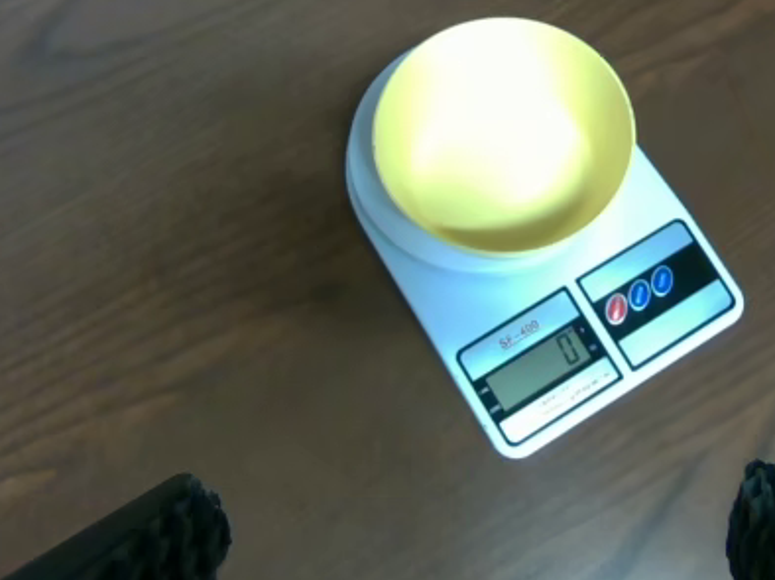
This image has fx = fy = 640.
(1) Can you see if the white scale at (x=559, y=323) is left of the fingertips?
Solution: no
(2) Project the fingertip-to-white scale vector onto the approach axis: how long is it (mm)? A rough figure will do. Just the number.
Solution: 216
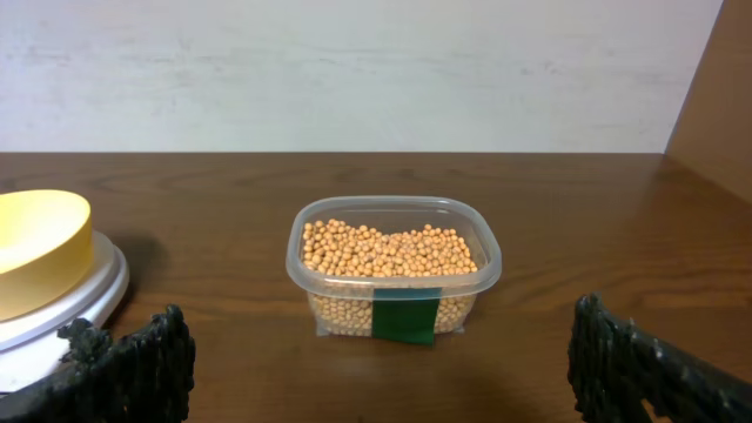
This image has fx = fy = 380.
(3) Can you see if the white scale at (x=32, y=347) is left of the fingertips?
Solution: yes
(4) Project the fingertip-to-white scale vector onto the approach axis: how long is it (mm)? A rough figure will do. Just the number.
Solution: 122
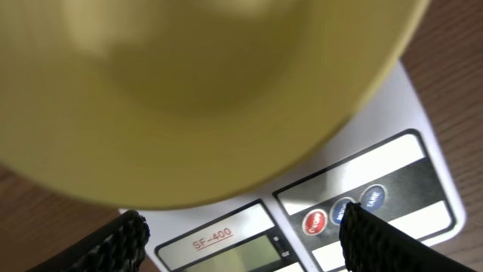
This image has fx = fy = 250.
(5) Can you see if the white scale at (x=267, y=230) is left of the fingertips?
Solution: no
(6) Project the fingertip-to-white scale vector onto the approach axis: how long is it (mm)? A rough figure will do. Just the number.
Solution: 18
